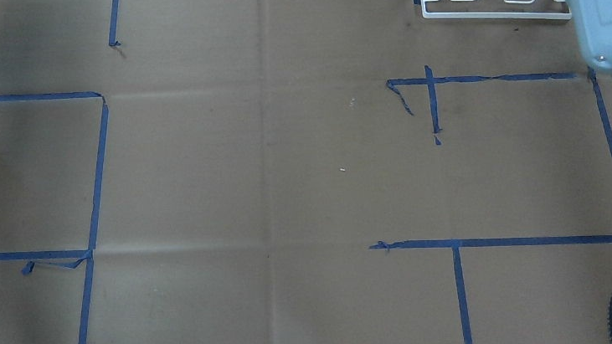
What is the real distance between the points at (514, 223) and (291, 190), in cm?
30.0
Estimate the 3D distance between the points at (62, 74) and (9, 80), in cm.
8.3
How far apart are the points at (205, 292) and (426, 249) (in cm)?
29.6
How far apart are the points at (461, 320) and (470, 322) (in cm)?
1.2
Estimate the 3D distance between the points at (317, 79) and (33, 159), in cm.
43.6
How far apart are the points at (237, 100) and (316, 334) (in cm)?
34.0
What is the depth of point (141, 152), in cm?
85.5
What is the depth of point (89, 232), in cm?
80.7
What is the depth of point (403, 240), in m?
0.780
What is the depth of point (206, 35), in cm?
92.6
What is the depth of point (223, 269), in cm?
77.7
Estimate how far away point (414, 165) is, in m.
0.824
